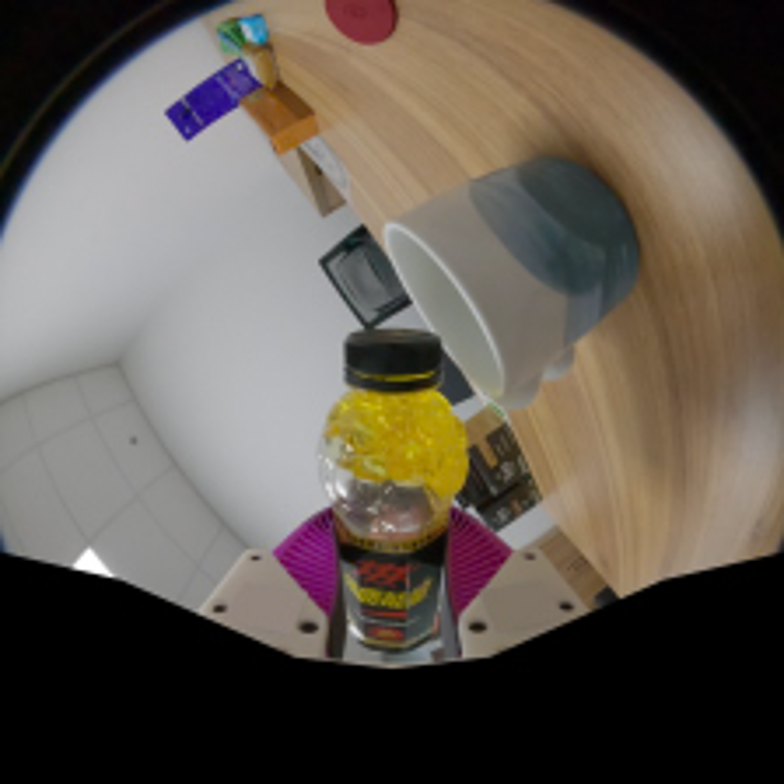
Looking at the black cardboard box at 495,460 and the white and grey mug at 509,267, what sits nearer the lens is the white and grey mug.
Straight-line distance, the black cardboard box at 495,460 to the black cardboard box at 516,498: 13.4 cm.
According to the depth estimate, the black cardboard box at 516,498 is 62.1 cm from the camera.
